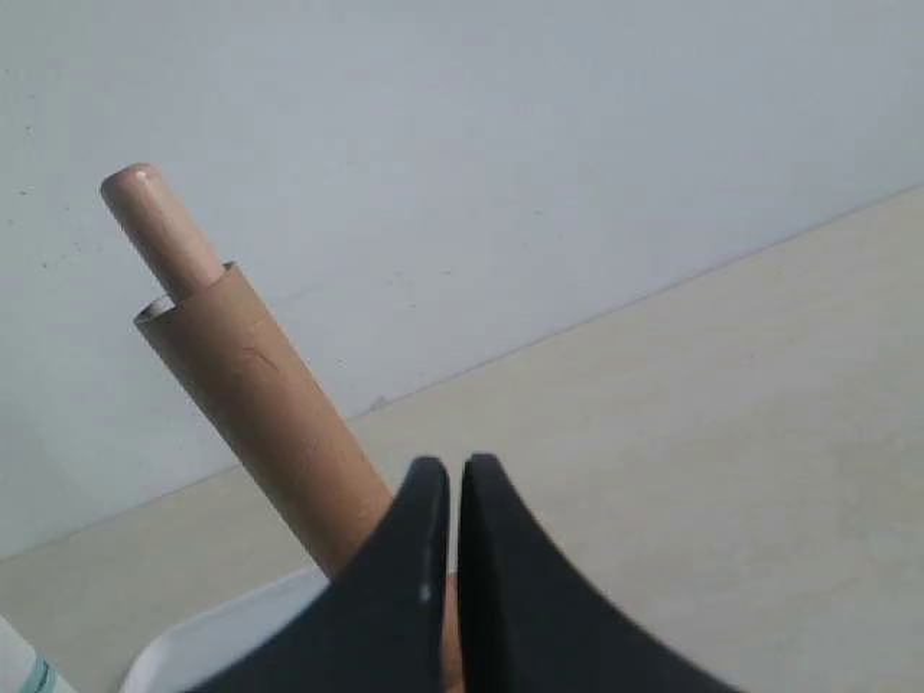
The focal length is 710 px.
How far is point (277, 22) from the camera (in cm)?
59.7
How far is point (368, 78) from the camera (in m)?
0.61
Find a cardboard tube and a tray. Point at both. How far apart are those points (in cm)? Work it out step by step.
Cardboard tube: at (267, 412), depth ≈ 31.1 cm
Tray: at (218, 635), depth ≈ 54.3 cm
Difference in the image plane ≈ 22.2 cm
Depth difference = 54.3 − 31.1 = 23.2 cm
Total distance = √(difference in the image plane² + depth difference²) = √(22.2² + 23.2²) = 32.1 cm
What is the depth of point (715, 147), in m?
0.63
